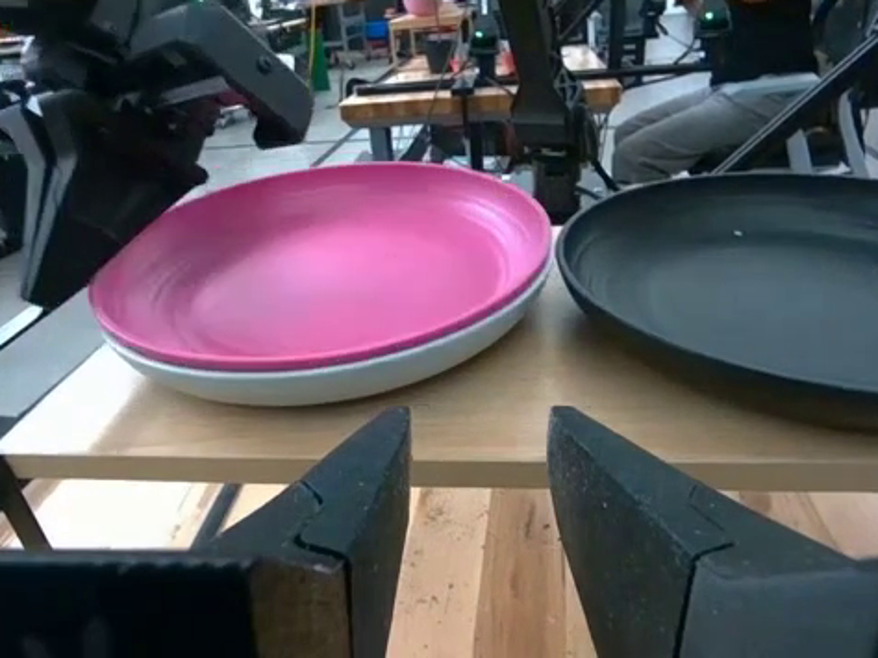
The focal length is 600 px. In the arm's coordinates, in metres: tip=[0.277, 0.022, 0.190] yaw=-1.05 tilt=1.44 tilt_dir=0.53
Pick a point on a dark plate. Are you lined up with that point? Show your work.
Dark plate: pixel (812, 290)
Where the gripper would land, going straight down: (500, 634)
Offset right in the picture ≈ 0.154 m
Offset up in the picture ≈ 0.155 m
Picture right, in the arm's axes = (cos(yaw), sin(yaw)) = (cos(-1.05), sin(-1.05)) = (0.498, -0.867)
Picture up, in the arm's axes = (-sin(yaw), cos(yaw)) = (0.867, 0.498)
Move = offset right · picture right + offset up · picture up = 0.154 · (0.498, -0.867) + 0.155 · (0.867, 0.498) = (0.211, -0.056) m
Goal = tip + move = (0.277, 0.022) + (0.211, -0.056) = (0.488, -0.034) m
Distance to move = √(0.211² + (-0.056)²) = 0.218 m
Lined up (within 0.02 m)? 0.218 ≥ 0.02, so no
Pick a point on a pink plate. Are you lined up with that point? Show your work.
Pink plate: pixel (326, 265)
Where the gripper would land, going straight down: (500, 634)
Offset right in the picture ≈ -0.067 m
Offset up in the picture ≈ 0.194 m
Picture right, in the arm's axes = (cos(yaw), sin(yaw)) = (cos(-1.05), sin(-1.05)) = (0.498, -0.867)
Picture up, in the arm's axes = (-sin(yaw), cos(yaw)) = (0.867, 0.498)
Move = offset right · picture right + offset up · picture up = -0.067 · (0.498, -0.867) + 0.194 · (0.867, 0.498) = (0.135, 0.155) m
Goal = tip + move = (0.277, 0.022) + (0.135, 0.155) = (0.412, 0.177) m
Distance to move = √(0.135² + 0.155²) = 0.206 m
Lined up (within 0.02 m)? 0.206 ≥ 0.02, so no
